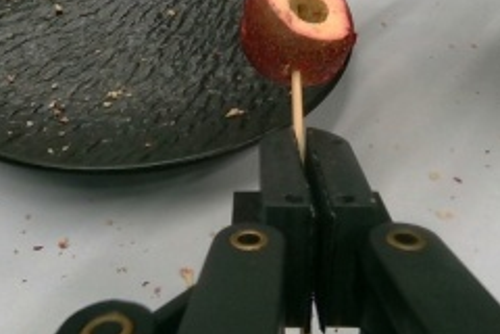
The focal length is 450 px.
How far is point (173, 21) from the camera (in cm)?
24.0
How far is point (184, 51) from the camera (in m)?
0.22
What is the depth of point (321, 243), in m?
0.08
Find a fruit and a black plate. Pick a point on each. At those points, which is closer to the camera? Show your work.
Fruit: pixel (298, 32), depth ≈ 9.4 cm
Black plate: pixel (80, 74), depth ≈ 20.7 cm
Depths: 9.4 < 20.7
Closer to the camera: fruit
